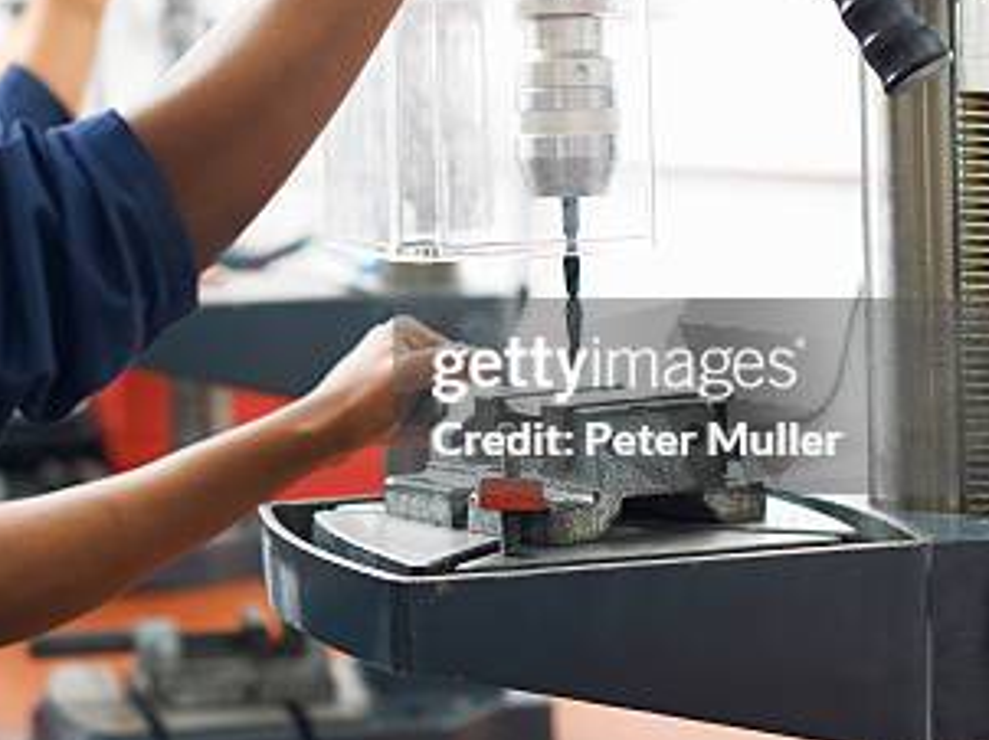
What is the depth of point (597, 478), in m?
0.978
